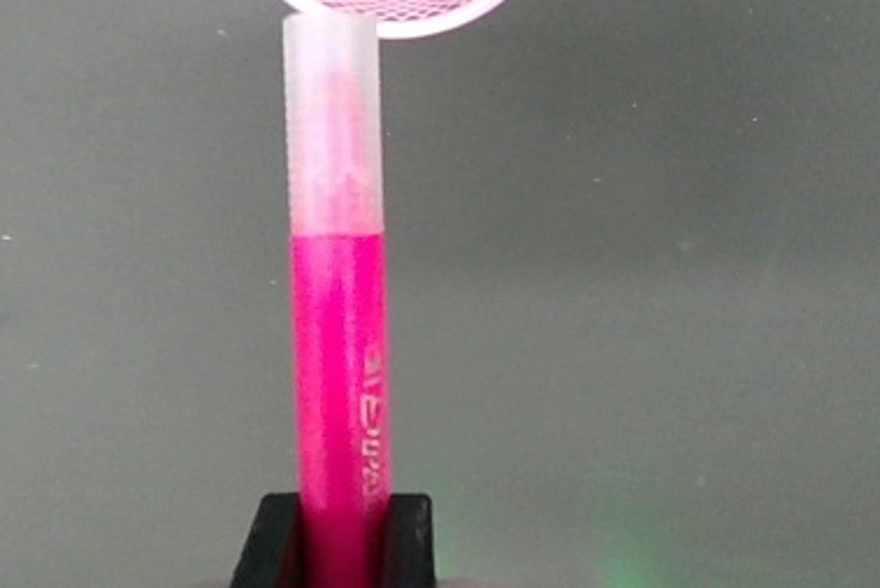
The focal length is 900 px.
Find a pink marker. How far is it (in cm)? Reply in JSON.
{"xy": [333, 96], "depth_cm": 13.8}
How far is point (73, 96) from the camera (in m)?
0.379
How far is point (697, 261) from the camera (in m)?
0.433
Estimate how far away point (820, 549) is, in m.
0.586
